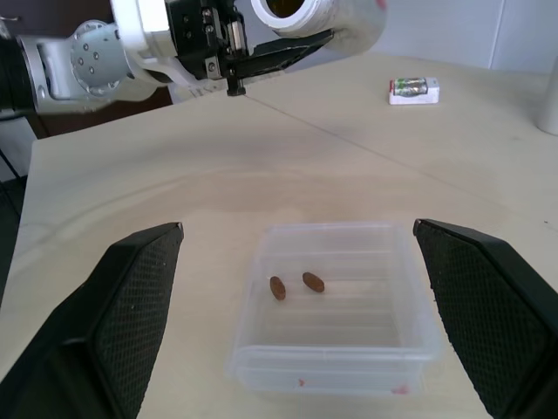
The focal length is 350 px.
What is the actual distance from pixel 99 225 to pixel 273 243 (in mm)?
204

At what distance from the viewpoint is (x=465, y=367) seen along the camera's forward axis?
77 millimetres

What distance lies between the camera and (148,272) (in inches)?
2.98

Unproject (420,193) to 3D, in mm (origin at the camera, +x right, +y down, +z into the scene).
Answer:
(141, -13, 329)

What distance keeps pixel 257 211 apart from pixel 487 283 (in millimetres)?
275

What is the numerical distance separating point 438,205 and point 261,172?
0.638ft

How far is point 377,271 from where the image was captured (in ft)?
0.82

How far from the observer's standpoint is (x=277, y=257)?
10.24 inches

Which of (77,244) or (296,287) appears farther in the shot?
(77,244)

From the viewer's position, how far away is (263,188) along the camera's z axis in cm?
37.5

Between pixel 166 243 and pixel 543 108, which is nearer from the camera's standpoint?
pixel 166 243

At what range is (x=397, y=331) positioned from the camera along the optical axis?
207 mm

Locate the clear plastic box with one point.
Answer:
[336, 305]

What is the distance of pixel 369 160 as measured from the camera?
39.7 centimetres

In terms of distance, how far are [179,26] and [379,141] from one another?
28.8 centimetres

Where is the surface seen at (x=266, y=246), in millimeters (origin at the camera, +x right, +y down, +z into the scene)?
(-6, 29, 251)

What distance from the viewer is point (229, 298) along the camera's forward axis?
0.808 feet

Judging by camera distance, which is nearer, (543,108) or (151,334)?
(151,334)
